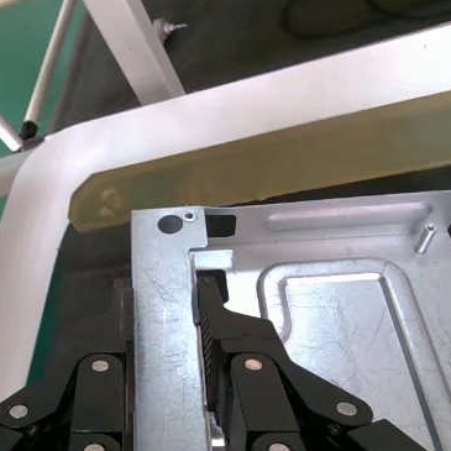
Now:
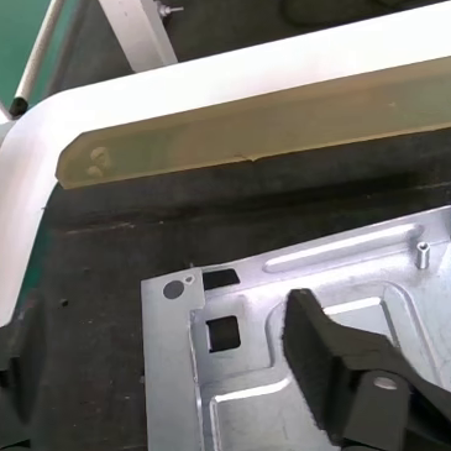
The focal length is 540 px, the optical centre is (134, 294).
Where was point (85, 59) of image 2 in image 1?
[92, 79]
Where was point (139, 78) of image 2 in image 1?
[145, 113]
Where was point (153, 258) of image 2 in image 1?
hidden
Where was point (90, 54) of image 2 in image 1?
[96, 74]
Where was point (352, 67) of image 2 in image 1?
[356, 95]
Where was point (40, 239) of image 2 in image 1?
[56, 281]
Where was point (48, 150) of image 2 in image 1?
[60, 186]
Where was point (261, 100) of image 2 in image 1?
[267, 138]
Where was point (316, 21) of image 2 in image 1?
[320, 32]
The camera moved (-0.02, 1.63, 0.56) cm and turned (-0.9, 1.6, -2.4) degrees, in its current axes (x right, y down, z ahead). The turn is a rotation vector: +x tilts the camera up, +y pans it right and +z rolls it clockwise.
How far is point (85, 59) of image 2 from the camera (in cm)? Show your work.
Same point in image 1: (92, 79)
Lens distortion: small
With the camera's turn undone = (92, 79) rotated by (0.9, -1.6, 2.4) degrees = (86, 67)
Disparity in y = 67 - 59 = 8 px, too small to triangulate
Estimated depth: about 117.4 cm
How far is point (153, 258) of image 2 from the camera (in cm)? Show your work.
Same point in image 1: hidden, so can't triangulate
Estimated depth: about 25.0 cm
